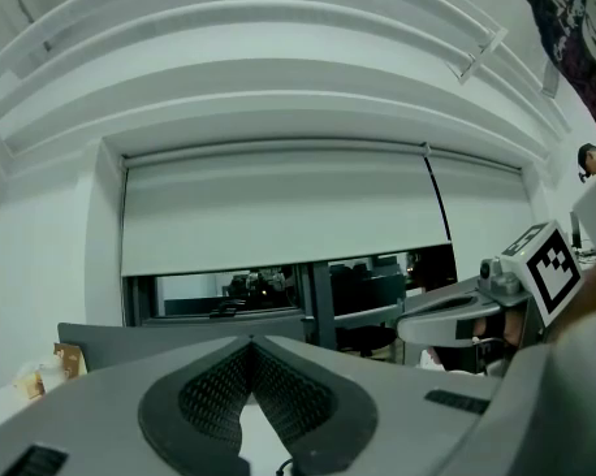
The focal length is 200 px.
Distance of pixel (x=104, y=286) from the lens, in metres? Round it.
about 0.53 m
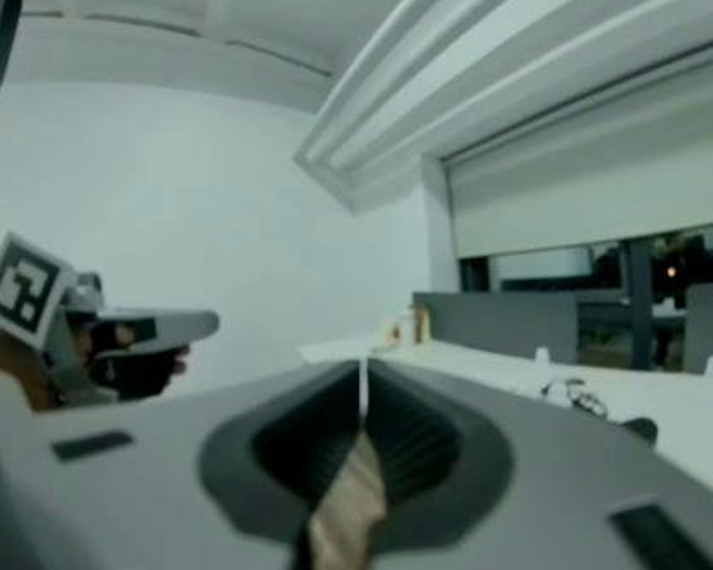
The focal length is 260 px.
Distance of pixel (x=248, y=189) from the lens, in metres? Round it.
about 1.64 m
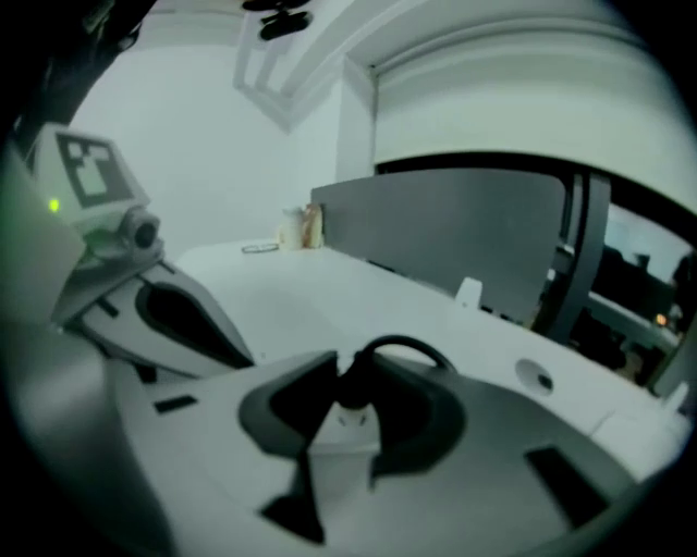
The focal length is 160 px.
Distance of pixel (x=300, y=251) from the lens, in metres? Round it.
about 0.59 m
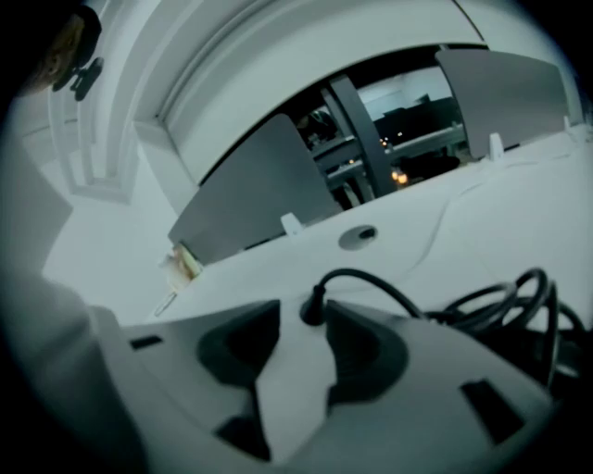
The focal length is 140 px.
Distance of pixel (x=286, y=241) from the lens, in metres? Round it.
about 0.35 m
